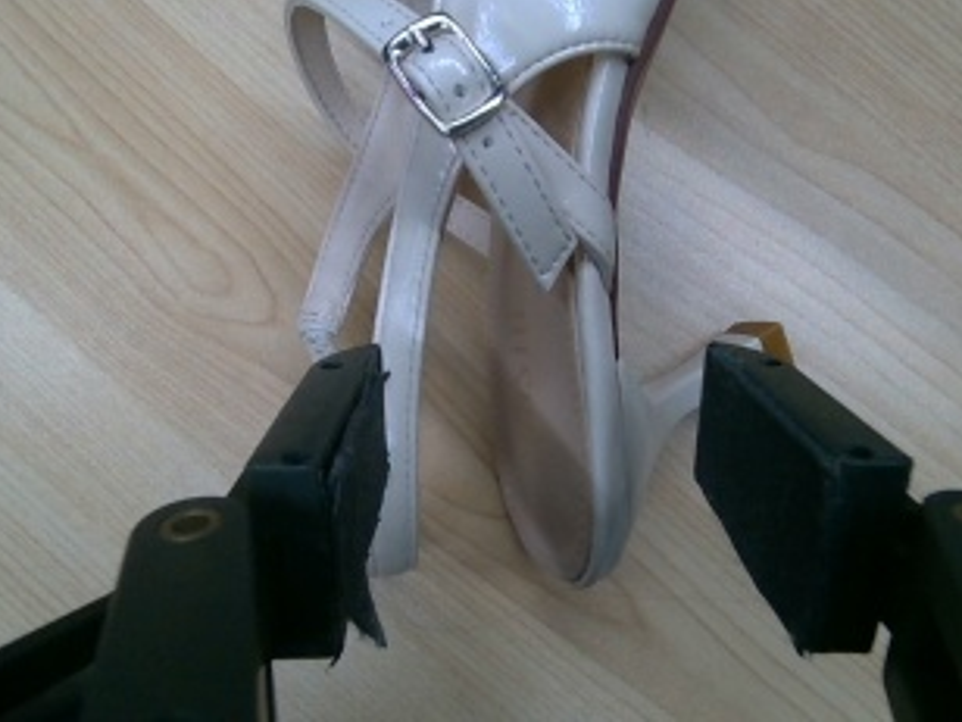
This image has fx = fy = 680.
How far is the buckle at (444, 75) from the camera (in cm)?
10.0
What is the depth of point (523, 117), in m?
0.105
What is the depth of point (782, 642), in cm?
16.3
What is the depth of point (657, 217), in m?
0.174
